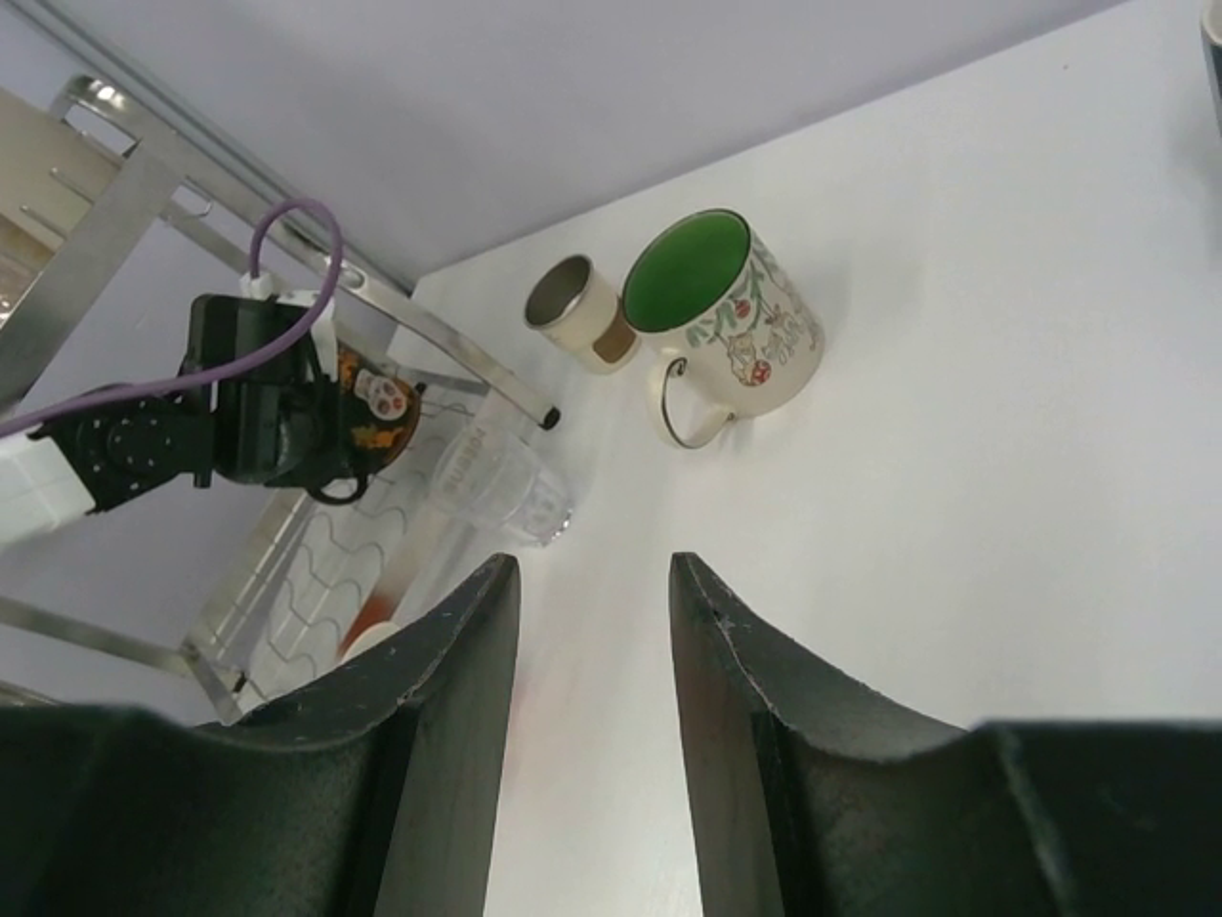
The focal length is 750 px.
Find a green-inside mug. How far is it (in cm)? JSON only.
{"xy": [707, 325], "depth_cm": 46.2}
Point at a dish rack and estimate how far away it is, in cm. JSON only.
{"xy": [270, 631], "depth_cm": 74.8}
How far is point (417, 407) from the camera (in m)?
0.73
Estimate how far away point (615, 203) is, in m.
0.81
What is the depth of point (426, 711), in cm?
7.4
